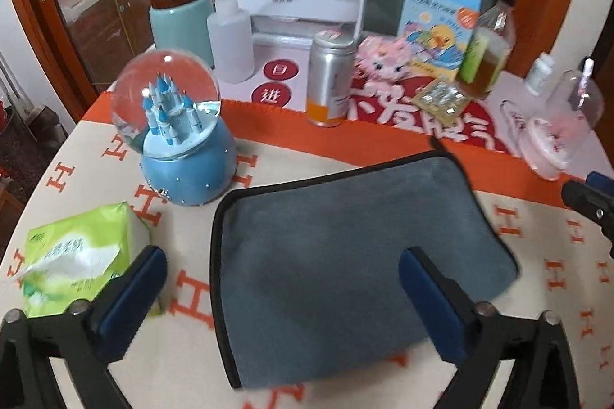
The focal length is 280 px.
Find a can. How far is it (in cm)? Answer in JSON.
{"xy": [332, 51], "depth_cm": 26.8}
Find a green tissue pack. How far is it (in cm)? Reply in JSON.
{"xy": [72, 256], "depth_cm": 17.7}
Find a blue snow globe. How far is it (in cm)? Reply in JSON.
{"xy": [165, 96], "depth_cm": 21.1}
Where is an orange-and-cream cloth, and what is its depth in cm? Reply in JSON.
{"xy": [172, 378], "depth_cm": 17.7}
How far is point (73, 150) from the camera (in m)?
0.34
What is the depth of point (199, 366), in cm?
18.6
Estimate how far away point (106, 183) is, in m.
0.30
